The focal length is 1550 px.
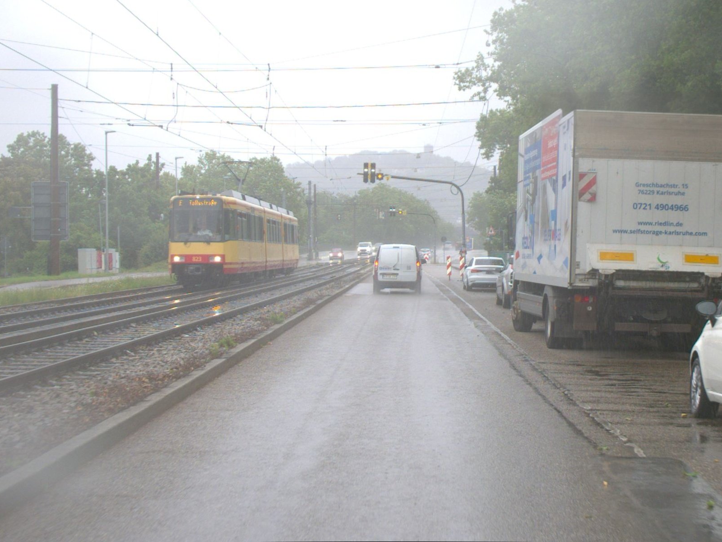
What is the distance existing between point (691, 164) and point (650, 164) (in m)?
0.61

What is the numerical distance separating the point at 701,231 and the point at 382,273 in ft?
109

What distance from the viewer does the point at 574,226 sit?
904 inches

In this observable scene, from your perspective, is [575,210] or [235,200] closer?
[575,210]

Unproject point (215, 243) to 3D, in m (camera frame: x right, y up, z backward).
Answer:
(-5.43, 1.01, -57.61)

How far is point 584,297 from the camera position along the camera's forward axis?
2225cm

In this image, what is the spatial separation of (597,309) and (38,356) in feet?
26.2

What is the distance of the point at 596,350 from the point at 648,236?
3.48m

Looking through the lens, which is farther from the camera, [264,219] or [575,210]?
[264,219]

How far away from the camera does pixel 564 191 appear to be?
79.9 feet

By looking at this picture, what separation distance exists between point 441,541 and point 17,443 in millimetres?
4531

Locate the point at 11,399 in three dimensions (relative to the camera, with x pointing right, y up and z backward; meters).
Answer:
(-3.42, -1.24, -15.17)

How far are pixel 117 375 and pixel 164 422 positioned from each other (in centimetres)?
445

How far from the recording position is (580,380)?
19.1 m

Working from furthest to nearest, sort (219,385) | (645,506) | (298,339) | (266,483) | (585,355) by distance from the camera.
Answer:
(298,339) → (585,355) → (645,506) → (219,385) → (266,483)

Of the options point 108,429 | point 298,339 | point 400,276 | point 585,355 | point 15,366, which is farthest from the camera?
point 400,276

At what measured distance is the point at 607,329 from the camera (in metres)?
22.4

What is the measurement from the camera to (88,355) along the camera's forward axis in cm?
2213

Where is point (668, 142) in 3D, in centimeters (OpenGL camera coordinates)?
(442, 183, -2217)

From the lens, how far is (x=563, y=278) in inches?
957

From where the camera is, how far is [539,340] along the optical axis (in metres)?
27.4

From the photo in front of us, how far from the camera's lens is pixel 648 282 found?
22.1 m

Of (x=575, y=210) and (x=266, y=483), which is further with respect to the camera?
(x=575, y=210)
